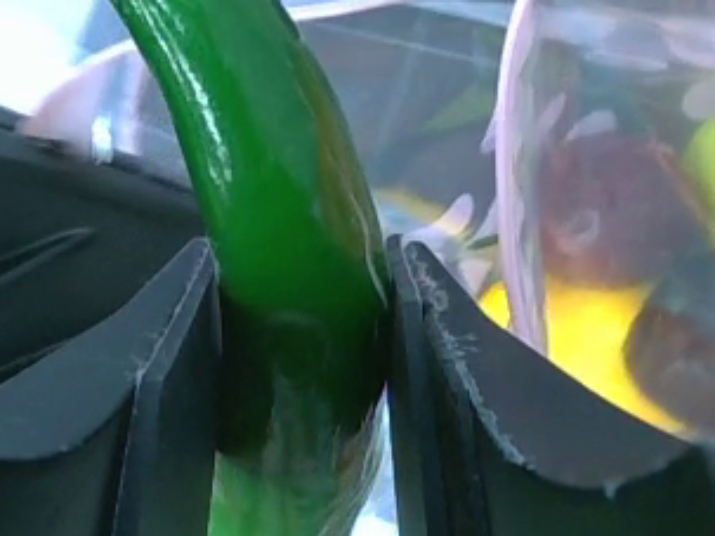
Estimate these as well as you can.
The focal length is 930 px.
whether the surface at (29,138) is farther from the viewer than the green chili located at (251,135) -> Yep
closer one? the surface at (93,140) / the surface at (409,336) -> The surface at (409,336)
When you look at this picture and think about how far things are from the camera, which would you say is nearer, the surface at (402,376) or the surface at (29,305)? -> The surface at (402,376)
